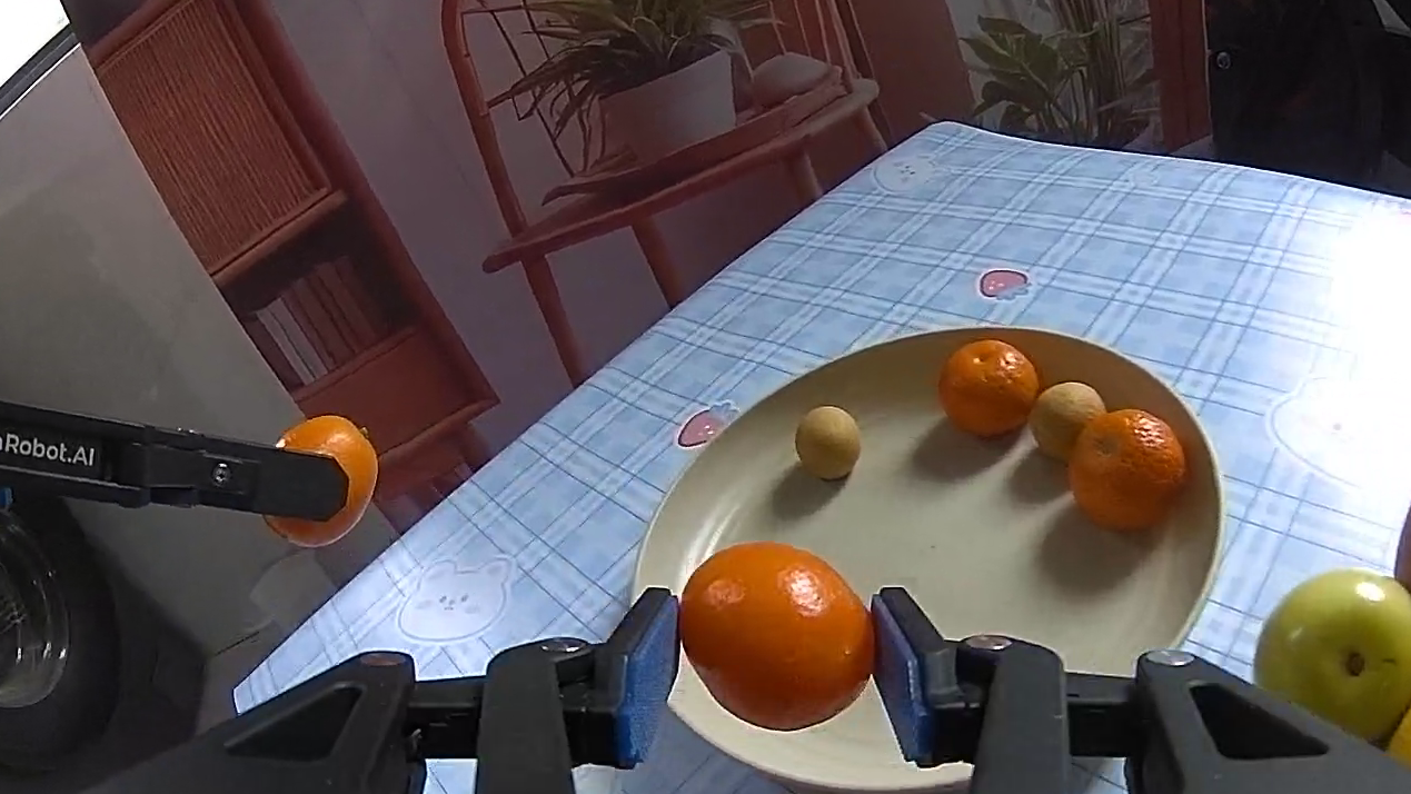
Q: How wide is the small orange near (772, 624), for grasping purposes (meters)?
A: 0.029
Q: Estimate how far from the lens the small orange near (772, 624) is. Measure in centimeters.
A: 13.0
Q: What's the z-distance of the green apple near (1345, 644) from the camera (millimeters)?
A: 152
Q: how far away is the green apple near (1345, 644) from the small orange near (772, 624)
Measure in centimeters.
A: 13.6
